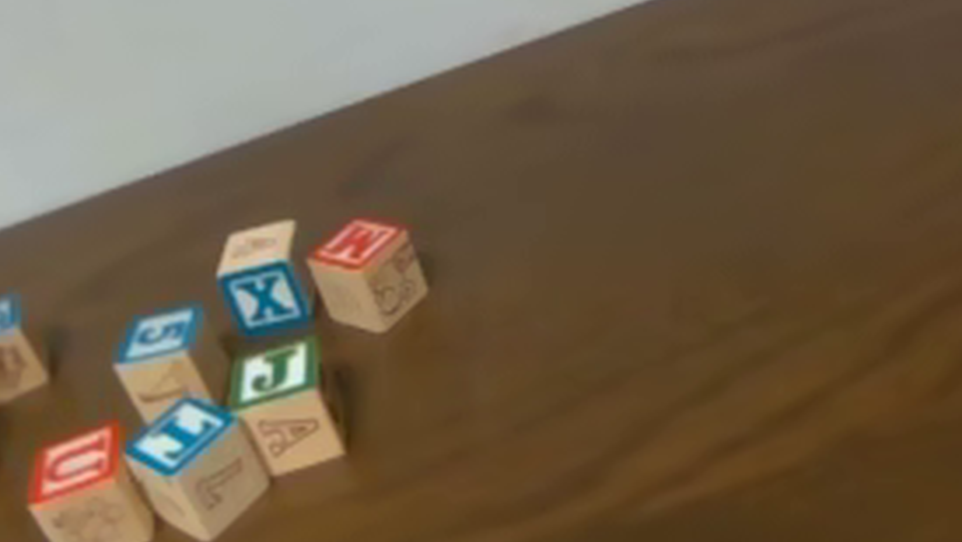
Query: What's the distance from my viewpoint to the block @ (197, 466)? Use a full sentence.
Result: Looking through the camera, the block @ (197, 466) is about 35.4 centimetres away.
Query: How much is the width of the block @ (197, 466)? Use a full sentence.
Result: The physical width of the block @ (197, 466) comes out to 3.6 centimetres.
